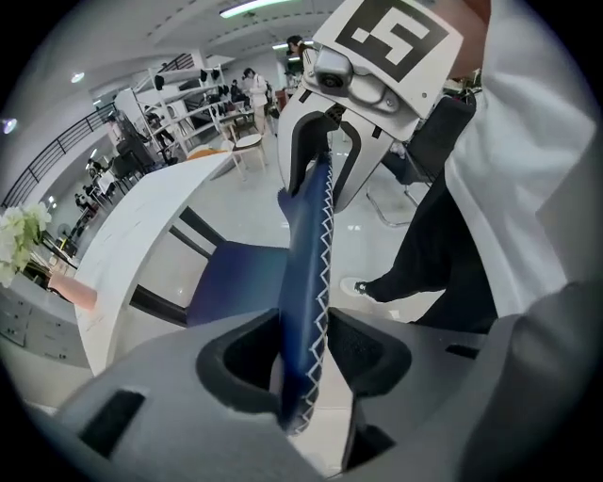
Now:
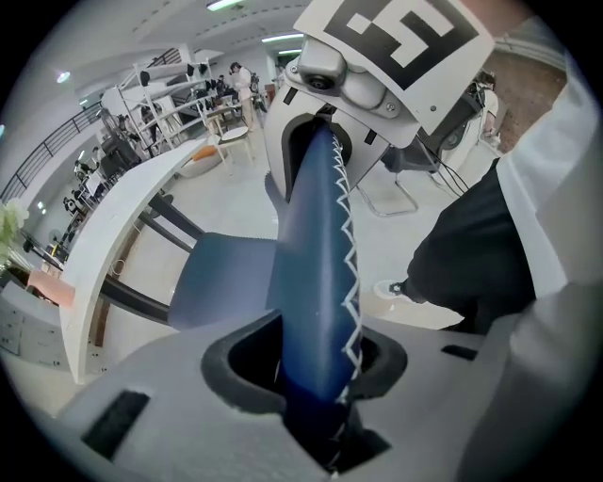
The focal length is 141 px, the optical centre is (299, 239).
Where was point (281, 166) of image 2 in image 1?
moved
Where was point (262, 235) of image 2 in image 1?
[276, 244]
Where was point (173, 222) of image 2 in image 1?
[193, 227]
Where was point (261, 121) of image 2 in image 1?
[272, 128]
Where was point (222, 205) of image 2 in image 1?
[236, 211]
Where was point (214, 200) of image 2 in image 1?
[228, 206]
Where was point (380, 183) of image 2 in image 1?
[389, 192]
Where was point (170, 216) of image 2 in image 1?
[190, 222]
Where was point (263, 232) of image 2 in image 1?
[276, 241]
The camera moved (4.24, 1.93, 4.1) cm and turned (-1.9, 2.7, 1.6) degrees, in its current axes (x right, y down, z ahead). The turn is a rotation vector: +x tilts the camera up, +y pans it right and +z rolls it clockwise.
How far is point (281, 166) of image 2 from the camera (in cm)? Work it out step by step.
Match in image 1: it moved, so can't triangulate
Estimated depth ≈ 12.6 cm
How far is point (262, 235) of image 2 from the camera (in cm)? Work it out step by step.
Match in image 1: (276, 244)
Lens distortion: small
With the camera's turn undone = (276, 244) rotated by (1.9, -2.7, -1.6) degrees = (269, 240)
Shift in x = 269 − 262 = 7 px, too small to triangulate
Estimated depth ≈ 106.9 cm
